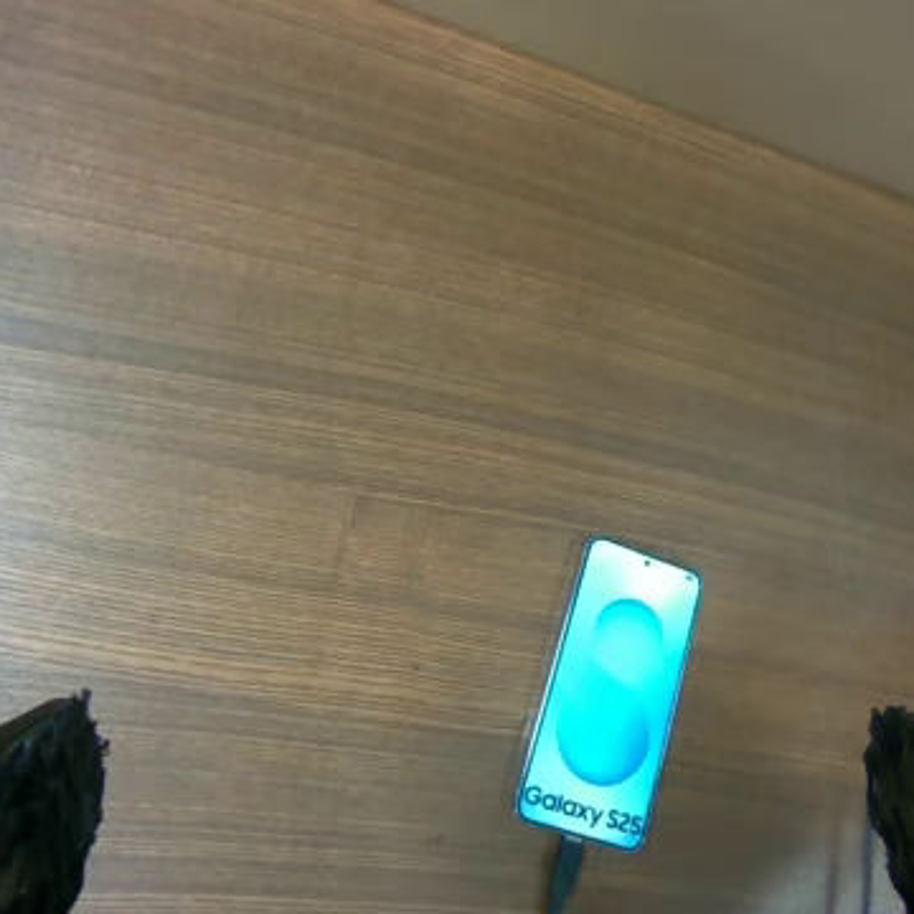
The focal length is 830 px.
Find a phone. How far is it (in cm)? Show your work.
Position in the image: (605, 719)
Endpoints: (576, 834), (649, 557)
Apparent span = sqrt((649 - 576)^2 + (834 - 557)^2) = 286 px
Physical span: about 14.4 cm
Distance from the camera = focal length * physical span / apparent span = 830 * 14.4 / 286 = 41.8 cm
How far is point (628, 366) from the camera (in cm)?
47.2
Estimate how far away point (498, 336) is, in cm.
45.1
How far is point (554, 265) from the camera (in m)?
0.47
